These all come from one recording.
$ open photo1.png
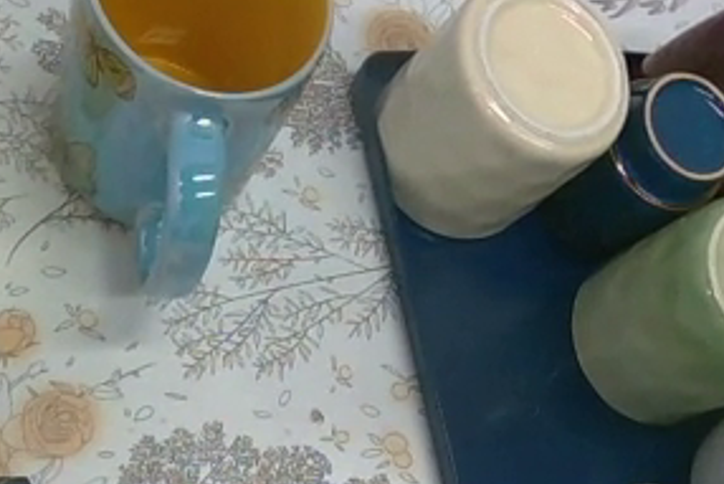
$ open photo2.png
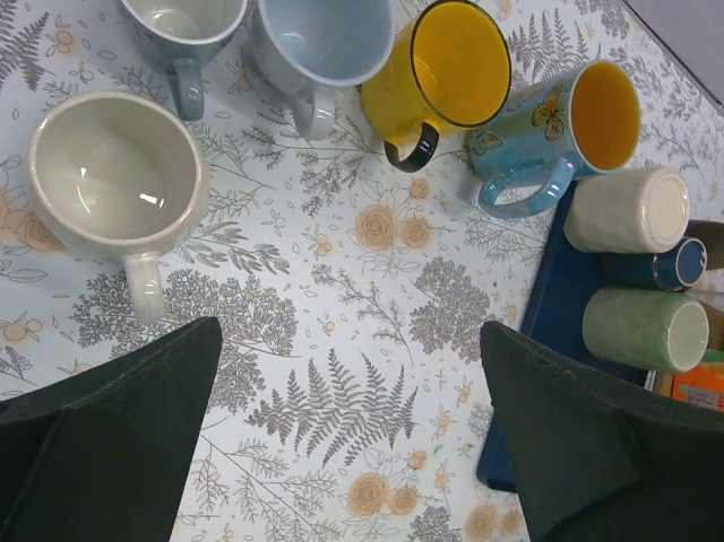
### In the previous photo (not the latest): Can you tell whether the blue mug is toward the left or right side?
left

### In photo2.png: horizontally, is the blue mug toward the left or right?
right

